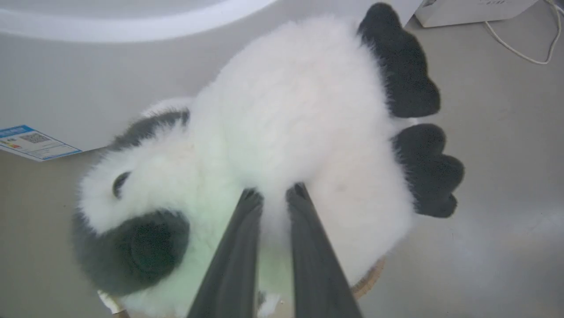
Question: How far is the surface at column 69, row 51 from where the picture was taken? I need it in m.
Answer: Somewhere near 0.197 m.

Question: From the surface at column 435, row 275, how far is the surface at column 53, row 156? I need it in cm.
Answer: approx 71.2 cm

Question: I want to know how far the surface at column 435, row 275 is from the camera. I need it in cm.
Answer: The depth is 38.2 cm.

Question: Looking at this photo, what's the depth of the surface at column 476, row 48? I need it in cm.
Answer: Close to 59.0 cm.

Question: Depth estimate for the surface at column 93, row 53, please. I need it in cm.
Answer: Depth: 20.7 cm.

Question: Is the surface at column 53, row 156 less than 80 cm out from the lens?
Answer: yes

